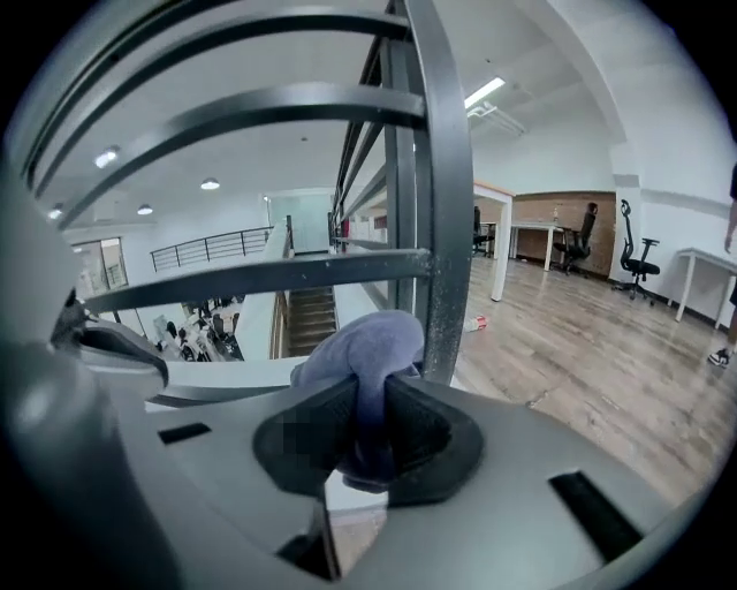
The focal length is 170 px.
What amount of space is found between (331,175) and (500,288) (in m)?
6.33

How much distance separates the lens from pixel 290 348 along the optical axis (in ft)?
12.49

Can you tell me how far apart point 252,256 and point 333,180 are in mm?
4011

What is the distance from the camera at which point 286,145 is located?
441.0 cm

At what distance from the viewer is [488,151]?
3198mm

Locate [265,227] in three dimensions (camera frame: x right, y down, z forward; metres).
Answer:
(-3.738, -2.213, 5.520)

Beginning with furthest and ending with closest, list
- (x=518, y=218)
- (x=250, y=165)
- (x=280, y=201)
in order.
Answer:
(x=280, y=201)
(x=250, y=165)
(x=518, y=218)

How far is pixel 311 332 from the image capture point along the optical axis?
4143 mm

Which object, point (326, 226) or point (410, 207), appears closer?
point (410, 207)

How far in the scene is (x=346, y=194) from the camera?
4.097 ft

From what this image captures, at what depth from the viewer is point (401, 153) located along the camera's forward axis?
0.908 ft

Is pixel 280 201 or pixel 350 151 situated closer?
pixel 350 151

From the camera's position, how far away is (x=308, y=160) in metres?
4.99

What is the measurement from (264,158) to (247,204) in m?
1.77

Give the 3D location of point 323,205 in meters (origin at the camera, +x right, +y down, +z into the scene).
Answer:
(-2.074, -3.734, 7.204)

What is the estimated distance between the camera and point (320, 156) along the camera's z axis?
16.484 ft

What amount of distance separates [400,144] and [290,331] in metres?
4.51
